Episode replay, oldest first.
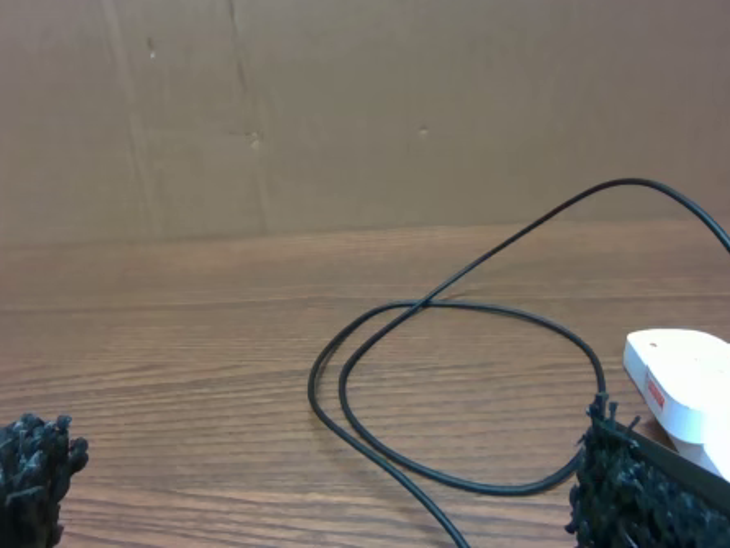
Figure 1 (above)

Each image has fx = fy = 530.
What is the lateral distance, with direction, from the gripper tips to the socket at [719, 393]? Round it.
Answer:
20 cm to the right
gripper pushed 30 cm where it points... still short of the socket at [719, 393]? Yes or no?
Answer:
no
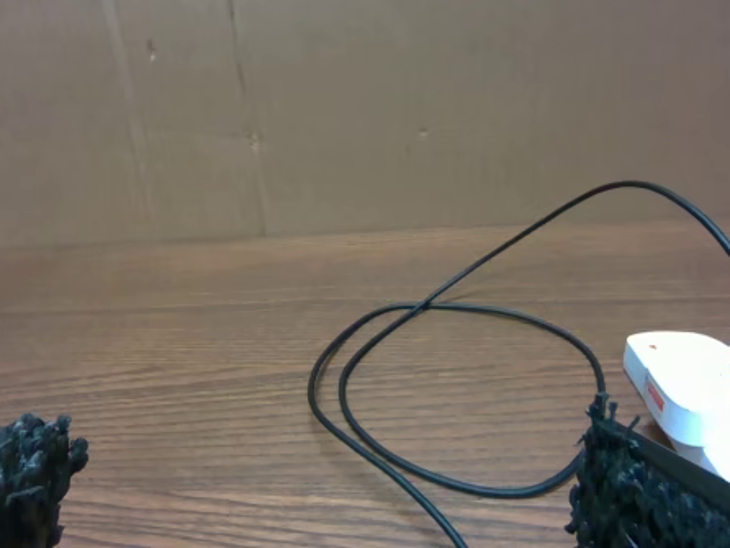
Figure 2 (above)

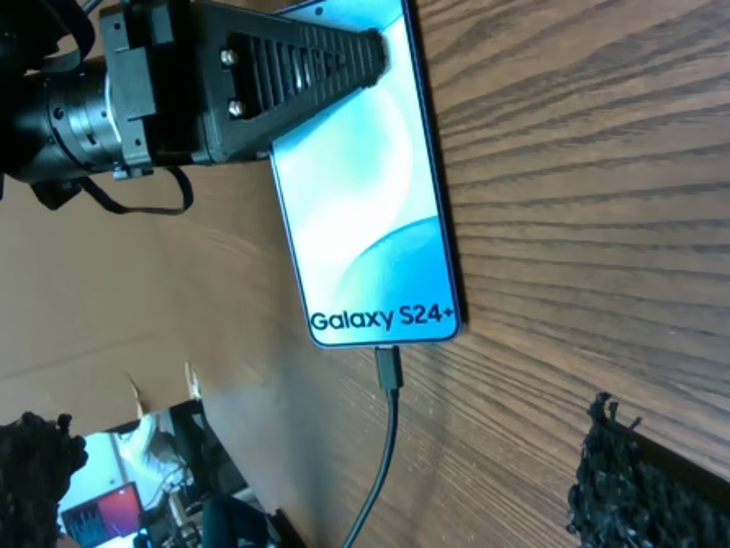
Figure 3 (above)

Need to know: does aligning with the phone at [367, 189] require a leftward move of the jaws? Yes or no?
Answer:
no
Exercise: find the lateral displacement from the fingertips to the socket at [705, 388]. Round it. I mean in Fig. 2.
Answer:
19 cm to the right
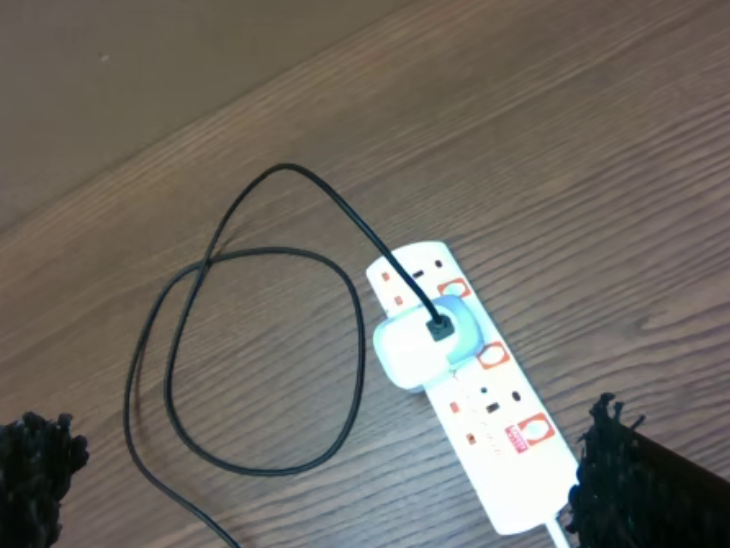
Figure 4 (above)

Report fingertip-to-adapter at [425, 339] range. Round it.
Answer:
26 cm
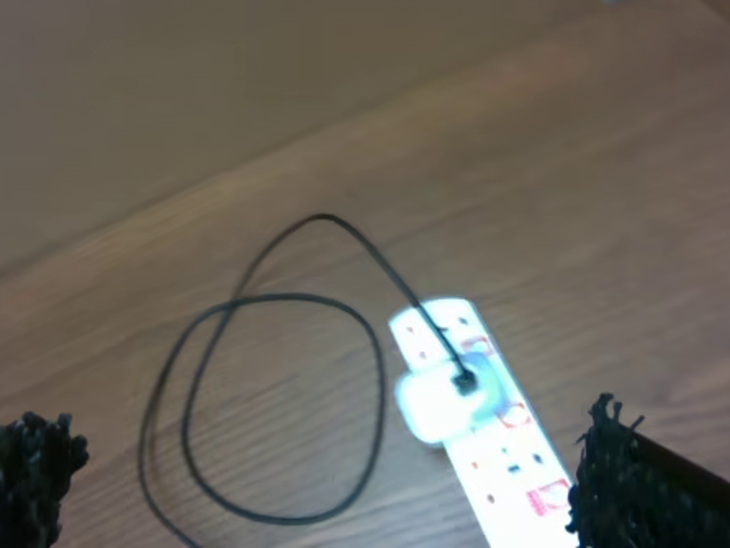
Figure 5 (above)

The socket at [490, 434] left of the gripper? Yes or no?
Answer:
no
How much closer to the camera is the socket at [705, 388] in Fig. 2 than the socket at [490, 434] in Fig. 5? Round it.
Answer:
9 cm
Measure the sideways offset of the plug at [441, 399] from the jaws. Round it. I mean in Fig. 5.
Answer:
7 cm to the right
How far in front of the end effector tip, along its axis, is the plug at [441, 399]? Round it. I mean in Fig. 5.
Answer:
21 cm
